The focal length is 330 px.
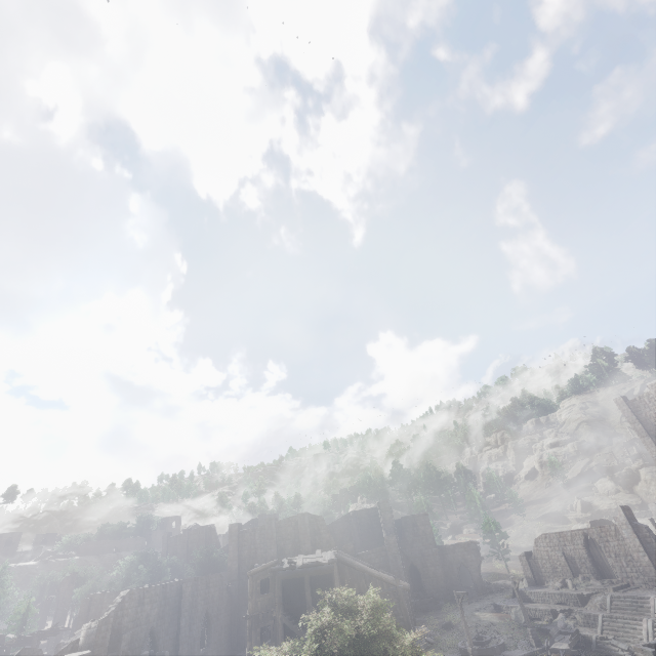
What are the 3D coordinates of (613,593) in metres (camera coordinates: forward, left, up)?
(29.72, -25.86, -24.10)

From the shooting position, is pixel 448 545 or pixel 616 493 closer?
pixel 448 545

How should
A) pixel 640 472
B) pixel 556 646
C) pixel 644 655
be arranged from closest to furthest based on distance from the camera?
1. pixel 644 655
2. pixel 556 646
3. pixel 640 472

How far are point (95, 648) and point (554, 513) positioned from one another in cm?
8389

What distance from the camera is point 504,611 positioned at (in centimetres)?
3688

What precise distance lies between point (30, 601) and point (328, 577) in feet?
166

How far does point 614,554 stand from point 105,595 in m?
58.3

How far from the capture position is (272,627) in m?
24.1

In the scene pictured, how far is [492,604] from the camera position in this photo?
40.4m

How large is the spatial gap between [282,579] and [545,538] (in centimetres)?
3242

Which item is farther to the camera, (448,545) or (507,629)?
(448,545)

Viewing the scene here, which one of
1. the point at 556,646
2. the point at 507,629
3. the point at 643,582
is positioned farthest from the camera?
the point at 507,629

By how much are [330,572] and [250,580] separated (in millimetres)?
6301

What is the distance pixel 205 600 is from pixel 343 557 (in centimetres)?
1700

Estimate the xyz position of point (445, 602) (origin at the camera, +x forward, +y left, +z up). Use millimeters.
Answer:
(43594, -15598, -36442)

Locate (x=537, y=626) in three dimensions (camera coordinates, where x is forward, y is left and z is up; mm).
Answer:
(31250, -19971, -28467)

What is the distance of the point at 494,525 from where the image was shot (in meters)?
54.6

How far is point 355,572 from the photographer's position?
27.7m

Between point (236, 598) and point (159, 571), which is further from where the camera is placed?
point (159, 571)

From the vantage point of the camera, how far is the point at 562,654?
25.4 meters

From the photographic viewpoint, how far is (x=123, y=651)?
2306cm

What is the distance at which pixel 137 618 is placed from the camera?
84.1 ft

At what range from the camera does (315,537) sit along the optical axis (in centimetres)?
3972
